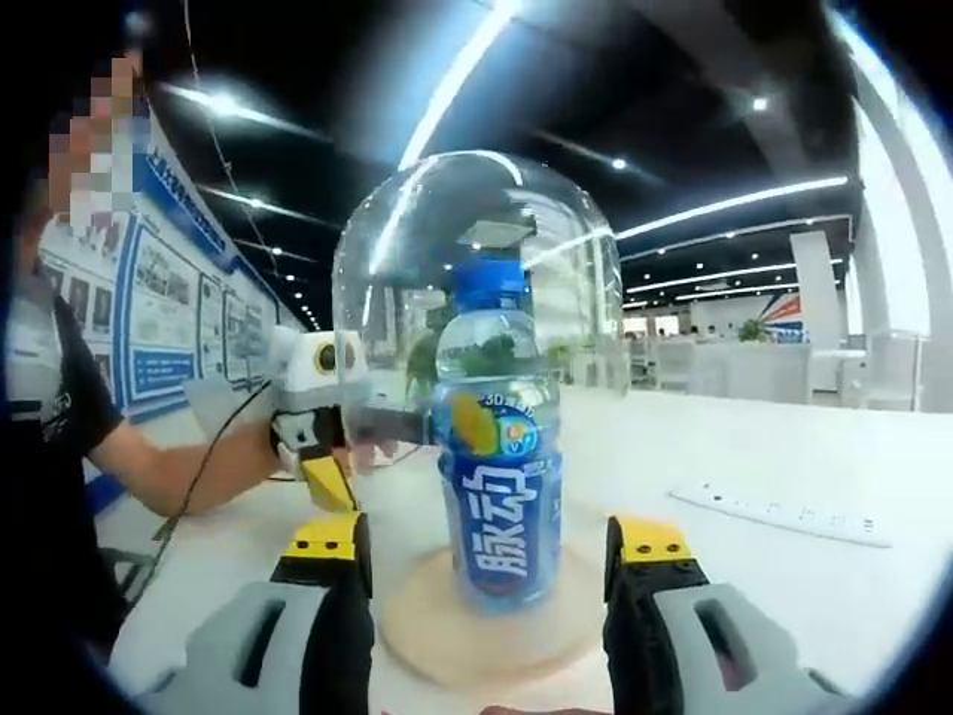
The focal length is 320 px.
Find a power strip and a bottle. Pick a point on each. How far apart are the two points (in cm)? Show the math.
Power strip: at (709, 499), depth ≈ 26.7 cm
Bottle: at (498, 393), depth ≈ 14.1 cm
Offset in the image plane ≈ 27.9 cm
Depth offset = 26.7 - 14.1 = 12.6 cm
Total distance = sqrt(offset in the image plane^2 + depth offset^2) = sqrt(27.9^2 + 12.6^2) = 30.6 cm
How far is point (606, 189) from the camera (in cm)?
299.8
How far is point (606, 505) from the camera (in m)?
0.312
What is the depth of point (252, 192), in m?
2.324
